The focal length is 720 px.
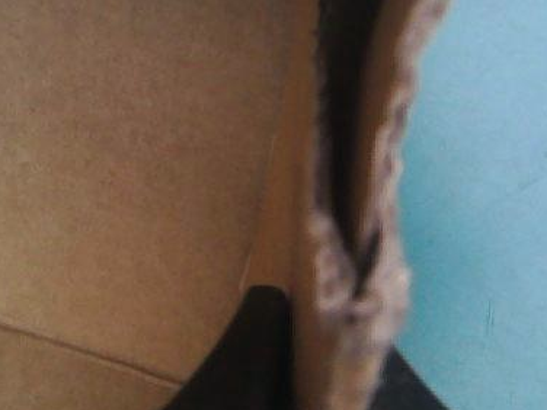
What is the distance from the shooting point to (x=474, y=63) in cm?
23.4

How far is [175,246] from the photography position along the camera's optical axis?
8.81 inches

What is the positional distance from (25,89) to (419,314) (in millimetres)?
146

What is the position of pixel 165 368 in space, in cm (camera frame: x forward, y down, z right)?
(22.7, 5.0, -3.3)

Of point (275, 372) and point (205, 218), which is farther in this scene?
point (205, 218)

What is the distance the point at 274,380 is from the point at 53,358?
152 mm

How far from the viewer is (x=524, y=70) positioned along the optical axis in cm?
23.2

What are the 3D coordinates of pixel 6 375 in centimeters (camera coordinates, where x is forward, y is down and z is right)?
(23.1, 5.2, -8.2)

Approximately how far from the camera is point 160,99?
0.718 ft

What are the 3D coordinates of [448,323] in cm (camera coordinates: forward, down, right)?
(24.1, 3.9, 5.8)

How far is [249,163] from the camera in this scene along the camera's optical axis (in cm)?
21.9

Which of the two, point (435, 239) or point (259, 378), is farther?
point (435, 239)

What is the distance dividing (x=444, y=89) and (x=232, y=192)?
0.260 feet

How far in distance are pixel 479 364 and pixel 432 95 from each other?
90 mm

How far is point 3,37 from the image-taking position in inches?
8.71

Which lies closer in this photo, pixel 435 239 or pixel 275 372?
pixel 275 372

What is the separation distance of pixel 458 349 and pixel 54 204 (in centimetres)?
13.8

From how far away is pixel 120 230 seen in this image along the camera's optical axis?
0.225 metres

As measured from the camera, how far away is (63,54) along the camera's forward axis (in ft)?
0.722

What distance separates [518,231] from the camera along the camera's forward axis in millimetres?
236
